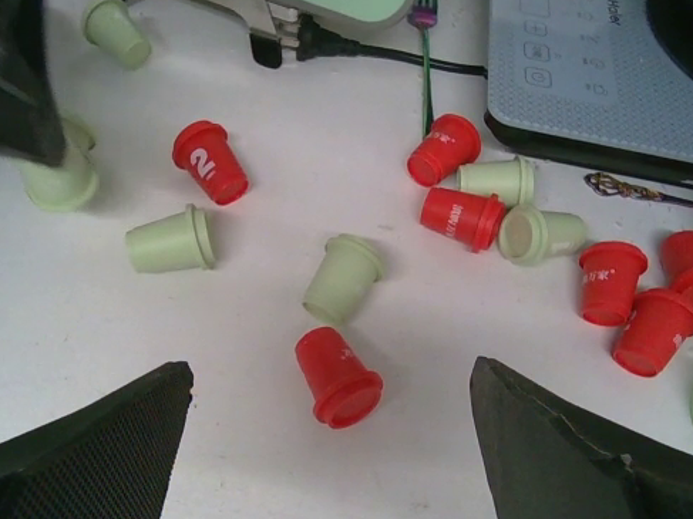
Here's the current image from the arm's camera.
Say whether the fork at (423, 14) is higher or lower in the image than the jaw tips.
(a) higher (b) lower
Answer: a
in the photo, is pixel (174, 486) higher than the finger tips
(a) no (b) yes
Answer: a
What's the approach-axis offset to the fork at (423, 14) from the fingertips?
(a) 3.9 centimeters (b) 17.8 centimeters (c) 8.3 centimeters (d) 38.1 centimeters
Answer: d
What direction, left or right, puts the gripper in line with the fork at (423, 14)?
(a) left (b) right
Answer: b
